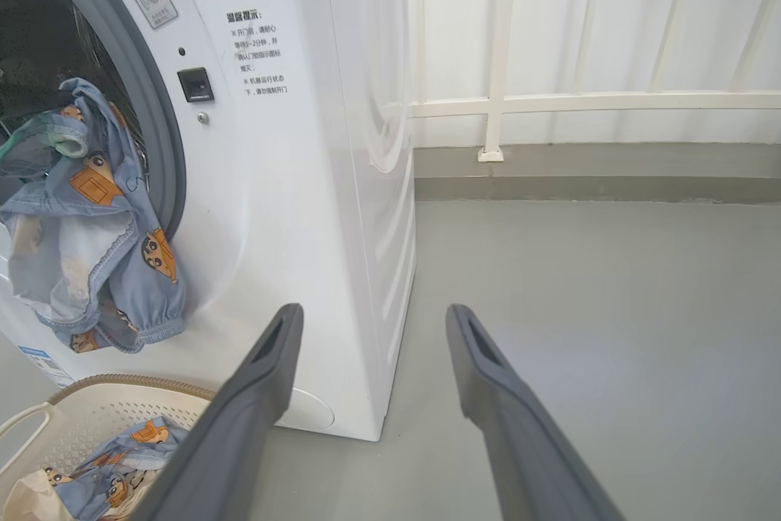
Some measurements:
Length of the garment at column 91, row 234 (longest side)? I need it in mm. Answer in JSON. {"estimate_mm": 228}
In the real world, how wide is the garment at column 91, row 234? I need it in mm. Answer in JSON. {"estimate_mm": 123}
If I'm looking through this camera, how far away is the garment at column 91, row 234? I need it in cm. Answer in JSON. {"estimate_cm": 31.8}
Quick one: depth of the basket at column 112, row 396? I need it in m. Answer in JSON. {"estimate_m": 0.480}
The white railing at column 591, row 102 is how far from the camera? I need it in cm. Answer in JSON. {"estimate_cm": 90.0}
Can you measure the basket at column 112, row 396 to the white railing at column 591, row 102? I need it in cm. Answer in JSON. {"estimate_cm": 115.8}
